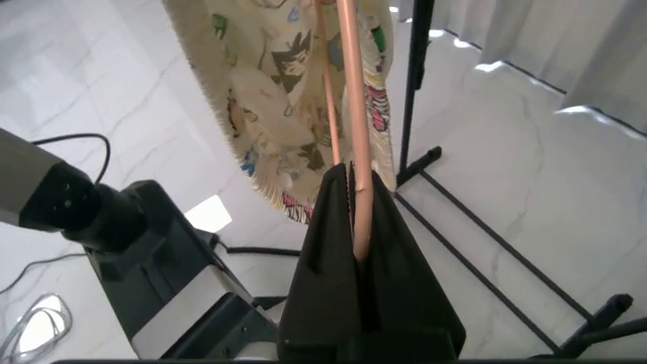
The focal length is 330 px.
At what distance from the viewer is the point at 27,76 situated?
2.000m

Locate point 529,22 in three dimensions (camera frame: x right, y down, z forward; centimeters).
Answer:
(78.7, -59.9, 120.6)

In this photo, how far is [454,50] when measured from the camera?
1.531 m

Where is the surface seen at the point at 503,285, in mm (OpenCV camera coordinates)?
(577, 325, 1013)

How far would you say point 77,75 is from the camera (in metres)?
1.917

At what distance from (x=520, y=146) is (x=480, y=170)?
0.618 feet

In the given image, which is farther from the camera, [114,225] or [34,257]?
[34,257]

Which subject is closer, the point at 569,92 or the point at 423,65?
the point at 423,65

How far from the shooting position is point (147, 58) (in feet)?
6.174

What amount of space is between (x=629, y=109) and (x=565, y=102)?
0.190 metres

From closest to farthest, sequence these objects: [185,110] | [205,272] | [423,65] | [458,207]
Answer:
1. [205,272]
2. [423,65]
3. [458,207]
4. [185,110]

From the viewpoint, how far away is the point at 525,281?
1.006 m

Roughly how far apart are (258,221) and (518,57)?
1258 mm

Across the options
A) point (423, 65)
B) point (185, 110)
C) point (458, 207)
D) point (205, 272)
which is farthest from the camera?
point (185, 110)

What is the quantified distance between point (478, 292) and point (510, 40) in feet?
3.316

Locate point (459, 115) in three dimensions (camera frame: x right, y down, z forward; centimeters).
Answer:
(58.7, -27.9, 136.7)

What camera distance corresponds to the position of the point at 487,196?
1.173 meters

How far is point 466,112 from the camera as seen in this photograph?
1368mm

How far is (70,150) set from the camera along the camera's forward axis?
1609mm

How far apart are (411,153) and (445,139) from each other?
0.149 meters

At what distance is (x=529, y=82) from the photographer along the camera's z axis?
4.453 ft

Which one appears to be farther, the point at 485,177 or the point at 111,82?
the point at 111,82

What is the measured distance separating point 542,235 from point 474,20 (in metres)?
0.928
